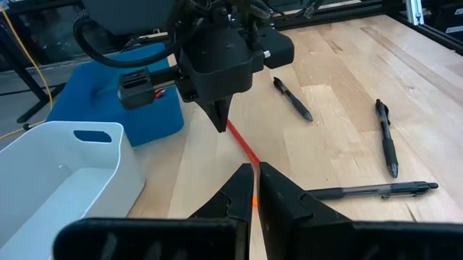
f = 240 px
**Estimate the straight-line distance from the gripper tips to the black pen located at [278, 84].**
About 32.6 cm from the black pen located at [278, 84].

